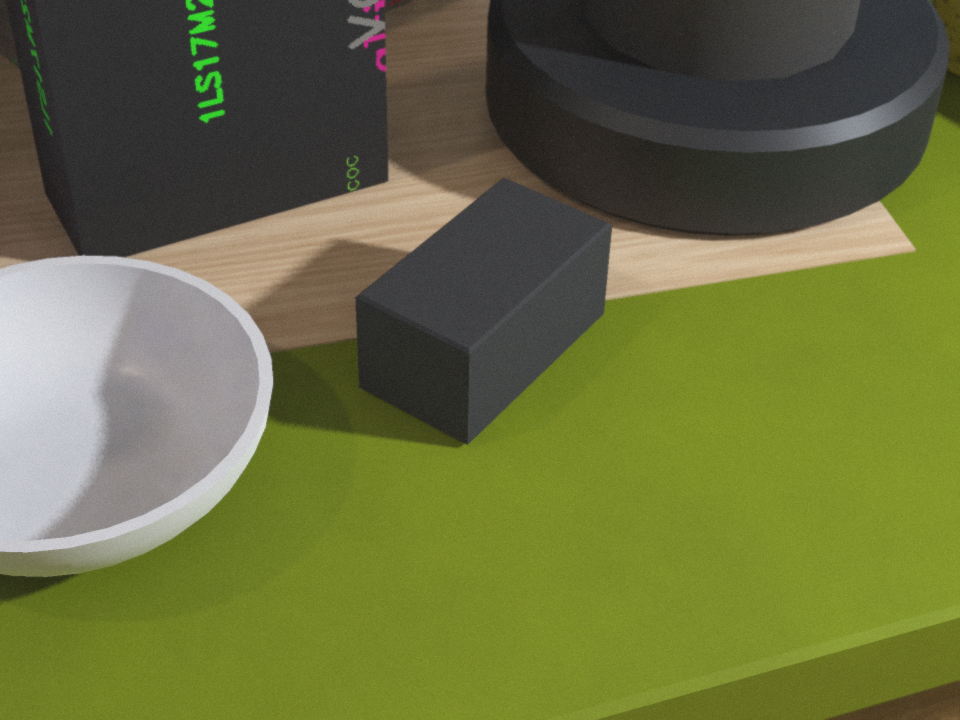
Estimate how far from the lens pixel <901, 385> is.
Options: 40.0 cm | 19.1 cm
40.0 cm
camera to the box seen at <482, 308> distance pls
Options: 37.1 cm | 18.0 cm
37.1 cm
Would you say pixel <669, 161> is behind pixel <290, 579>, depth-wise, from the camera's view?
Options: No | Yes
Yes
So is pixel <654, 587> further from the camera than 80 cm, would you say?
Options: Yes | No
No
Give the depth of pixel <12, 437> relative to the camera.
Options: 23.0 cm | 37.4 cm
37.4 cm
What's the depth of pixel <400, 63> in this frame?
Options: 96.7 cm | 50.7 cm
50.7 cm
